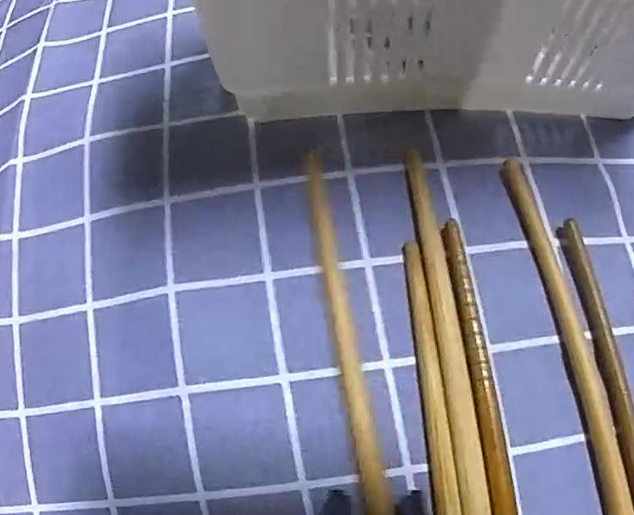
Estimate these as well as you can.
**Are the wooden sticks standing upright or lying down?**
The wooden sticks are lying down on the checked surface.

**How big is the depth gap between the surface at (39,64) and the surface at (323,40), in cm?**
5.4 cm

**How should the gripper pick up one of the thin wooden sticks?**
Close the jaws gently across the stick's narrow width, keeping clear of any sticks beside it.

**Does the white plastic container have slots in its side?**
Yes, it does.

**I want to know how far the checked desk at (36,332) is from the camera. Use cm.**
13.9 cm

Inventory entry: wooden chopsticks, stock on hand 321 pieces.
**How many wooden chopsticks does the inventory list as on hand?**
The inventory lists 321 pieces on hand.

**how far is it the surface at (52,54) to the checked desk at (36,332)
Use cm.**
11.0 cm

